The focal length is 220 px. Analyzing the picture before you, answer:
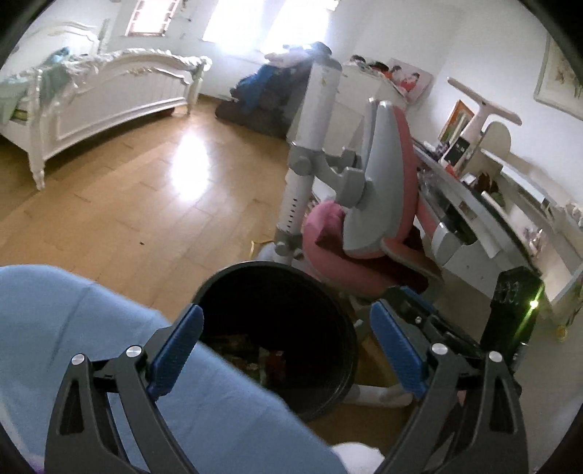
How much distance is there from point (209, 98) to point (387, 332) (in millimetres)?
3480

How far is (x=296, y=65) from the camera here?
1.79 meters

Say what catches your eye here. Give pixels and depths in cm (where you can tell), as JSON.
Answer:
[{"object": "round black trash bin", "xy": [330, 303], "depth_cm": 40.3}, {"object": "blue-clad leg", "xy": [91, 328]}, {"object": "wooden floor", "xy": [146, 204], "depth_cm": 95.2}, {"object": "cluttered worktop", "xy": [510, 204]}]

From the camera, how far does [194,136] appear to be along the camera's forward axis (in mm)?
1656

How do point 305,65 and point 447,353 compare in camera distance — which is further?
point 305,65

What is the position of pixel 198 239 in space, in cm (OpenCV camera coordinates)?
(-39.3, -1.5, 95.2)

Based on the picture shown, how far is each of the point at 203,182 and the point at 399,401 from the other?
1.49 metres

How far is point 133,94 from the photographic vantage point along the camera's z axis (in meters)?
1.09

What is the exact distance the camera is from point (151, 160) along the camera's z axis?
120.1 cm

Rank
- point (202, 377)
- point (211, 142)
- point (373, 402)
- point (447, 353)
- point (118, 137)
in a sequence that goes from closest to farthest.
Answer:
1. point (447, 353)
2. point (202, 377)
3. point (373, 402)
4. point (118, 137)
5. point (211, 142)

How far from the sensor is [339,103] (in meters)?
1.77

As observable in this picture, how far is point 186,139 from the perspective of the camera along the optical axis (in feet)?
5.13

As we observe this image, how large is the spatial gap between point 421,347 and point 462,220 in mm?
373

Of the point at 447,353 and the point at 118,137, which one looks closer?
the point at 447,353

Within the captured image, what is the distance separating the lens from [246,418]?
0.12 meters

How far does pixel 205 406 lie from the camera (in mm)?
119

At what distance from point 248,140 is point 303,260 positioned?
1671mm

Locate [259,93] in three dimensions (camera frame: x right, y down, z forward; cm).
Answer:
(-27.4, -153.6, 192.9)
